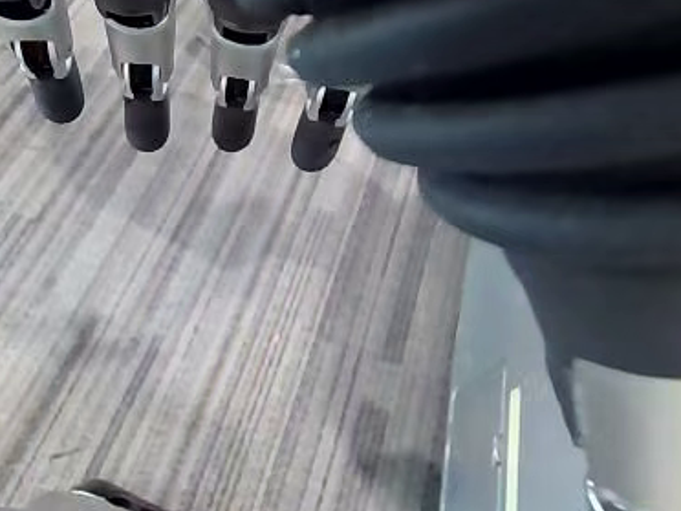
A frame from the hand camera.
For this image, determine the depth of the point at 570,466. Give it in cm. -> It's roughly 34.7 cm from the lens.
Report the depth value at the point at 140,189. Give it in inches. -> 23.9 in.
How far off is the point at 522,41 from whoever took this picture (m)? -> It's 0.054 m away.
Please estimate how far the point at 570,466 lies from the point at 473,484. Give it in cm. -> Close to 13.9 cm.
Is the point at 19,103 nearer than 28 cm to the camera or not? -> no
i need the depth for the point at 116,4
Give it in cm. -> 11.6 cm.
